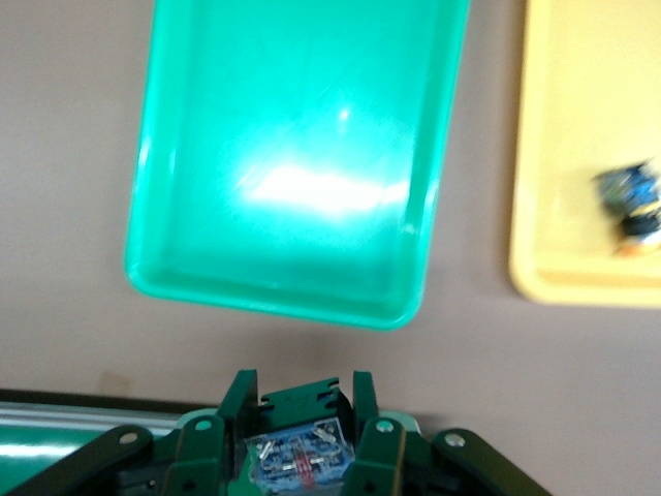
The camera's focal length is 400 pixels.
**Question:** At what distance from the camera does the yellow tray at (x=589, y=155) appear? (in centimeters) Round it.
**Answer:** approximately 36 centimeters

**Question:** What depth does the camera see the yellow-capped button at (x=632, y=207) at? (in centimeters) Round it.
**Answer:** approximately 34 centimeters

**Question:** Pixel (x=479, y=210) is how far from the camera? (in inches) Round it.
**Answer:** approximately 14 inches

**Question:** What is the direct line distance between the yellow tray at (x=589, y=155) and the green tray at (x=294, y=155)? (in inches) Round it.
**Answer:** approximately 10 inches

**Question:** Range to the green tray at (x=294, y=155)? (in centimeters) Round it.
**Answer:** approximately 35 centimeters

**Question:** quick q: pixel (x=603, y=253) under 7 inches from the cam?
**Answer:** no

